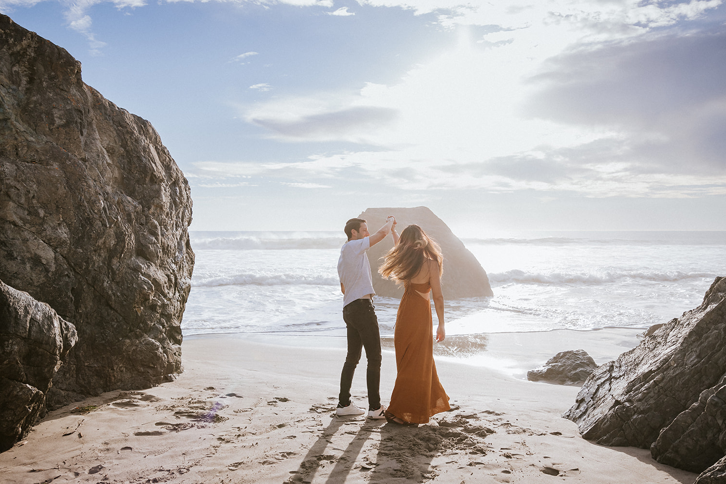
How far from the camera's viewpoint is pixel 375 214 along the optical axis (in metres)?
15.0

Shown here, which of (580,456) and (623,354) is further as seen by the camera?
(623,354)

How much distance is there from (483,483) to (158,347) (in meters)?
4.09

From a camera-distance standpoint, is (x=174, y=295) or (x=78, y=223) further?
(x=174, y=295)

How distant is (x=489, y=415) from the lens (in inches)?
180

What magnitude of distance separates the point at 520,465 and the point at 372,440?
1223 millimetres

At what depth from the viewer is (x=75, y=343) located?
3.99m

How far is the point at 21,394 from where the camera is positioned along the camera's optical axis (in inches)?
134

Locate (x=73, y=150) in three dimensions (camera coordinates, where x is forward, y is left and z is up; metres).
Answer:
(4.73, 3.08, 0.97)

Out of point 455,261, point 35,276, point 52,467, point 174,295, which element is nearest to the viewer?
point 52,467

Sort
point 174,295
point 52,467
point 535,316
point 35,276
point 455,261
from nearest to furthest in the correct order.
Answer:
point 52,467, point 35,276, point 174,295, point 535,316, point 455,261

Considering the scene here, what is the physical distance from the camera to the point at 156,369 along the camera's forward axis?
17.5 ft

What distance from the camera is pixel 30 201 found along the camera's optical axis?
4.16m

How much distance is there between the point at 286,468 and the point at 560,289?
15494 millimetres

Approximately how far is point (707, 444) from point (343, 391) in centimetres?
307

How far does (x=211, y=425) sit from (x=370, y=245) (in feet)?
7.54

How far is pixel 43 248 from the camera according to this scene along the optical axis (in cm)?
419

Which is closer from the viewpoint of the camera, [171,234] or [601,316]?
[171,234]

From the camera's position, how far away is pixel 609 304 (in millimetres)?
13347

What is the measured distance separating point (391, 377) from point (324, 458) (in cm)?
328

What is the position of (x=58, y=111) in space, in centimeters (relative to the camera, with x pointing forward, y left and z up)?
(467, 319, 136)

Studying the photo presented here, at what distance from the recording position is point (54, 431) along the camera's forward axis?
3788 millimetres

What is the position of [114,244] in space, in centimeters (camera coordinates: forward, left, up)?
(492, 275, -3)
